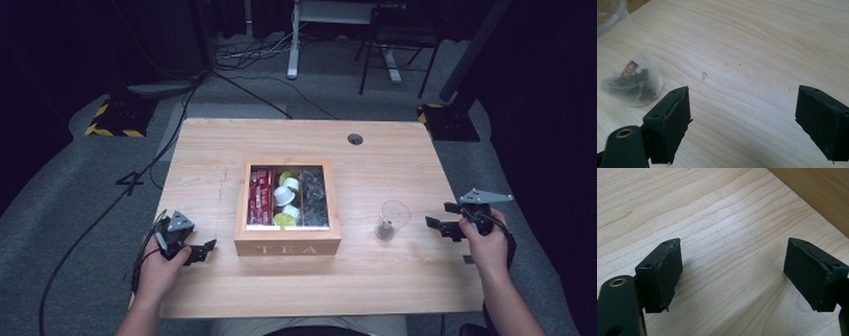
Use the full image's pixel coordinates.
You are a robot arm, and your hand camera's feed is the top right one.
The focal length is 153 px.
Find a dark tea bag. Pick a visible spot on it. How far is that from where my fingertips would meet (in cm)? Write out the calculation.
Where the fingertips would meet: at (742, 92), depth ~ 11.2 cm
Dark tea bag: at (635, 79), depth ~ 14.3 cm
Forward = object depth - fingertip depth = 14.3 - 11.2 = 3.1 cm
Right of the fingertips ~ -9.9 cm
Down from the fingertips ~ -1.1 cm
Total distance = sqrt(forward**2 + right**2 + down**2) = sqrt(3.1**2 + (-9.9)**2 + (-1.1)**2) = 10.4 cm
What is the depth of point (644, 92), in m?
0.155
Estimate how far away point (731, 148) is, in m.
0.140
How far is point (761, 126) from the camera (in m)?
0.149
